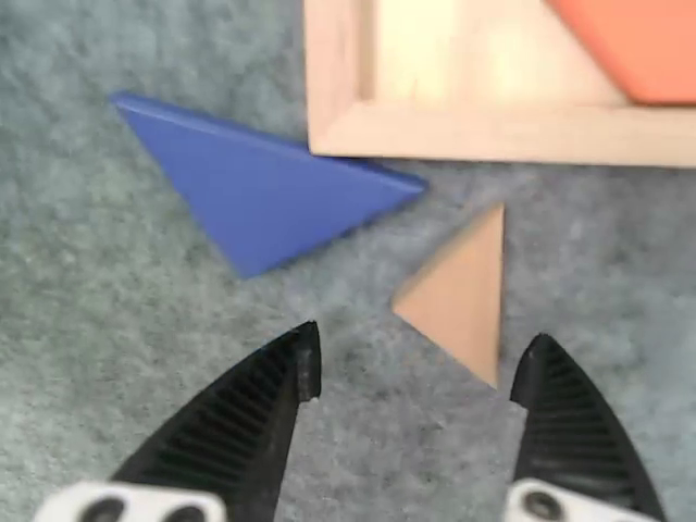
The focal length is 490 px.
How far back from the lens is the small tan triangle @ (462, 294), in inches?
4.8 in.
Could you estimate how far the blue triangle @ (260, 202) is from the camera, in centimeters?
11.2 cm.
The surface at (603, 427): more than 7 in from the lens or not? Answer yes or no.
No.
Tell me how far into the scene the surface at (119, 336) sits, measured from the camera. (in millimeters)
139 mm.
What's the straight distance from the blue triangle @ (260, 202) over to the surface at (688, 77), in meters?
0.089 m.
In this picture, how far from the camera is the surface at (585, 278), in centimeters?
12.6 cm.
